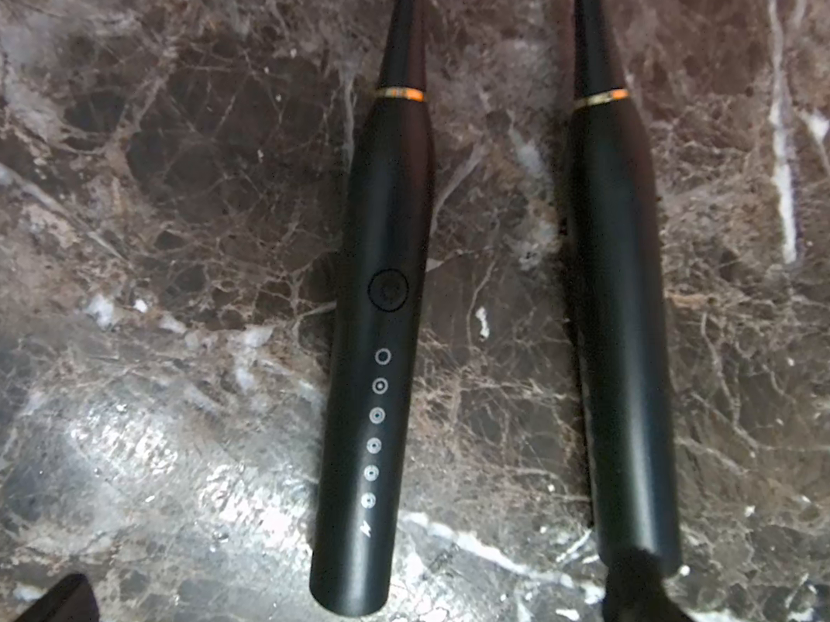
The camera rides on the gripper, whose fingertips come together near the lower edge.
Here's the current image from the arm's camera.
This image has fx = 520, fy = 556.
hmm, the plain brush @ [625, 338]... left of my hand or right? right
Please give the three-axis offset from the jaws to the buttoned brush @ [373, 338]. right: 0.6 cm / up: 1.9 cm / forward: 5.7 cm
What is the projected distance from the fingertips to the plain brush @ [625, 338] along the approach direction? 6.6 cm
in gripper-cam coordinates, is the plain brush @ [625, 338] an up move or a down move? up
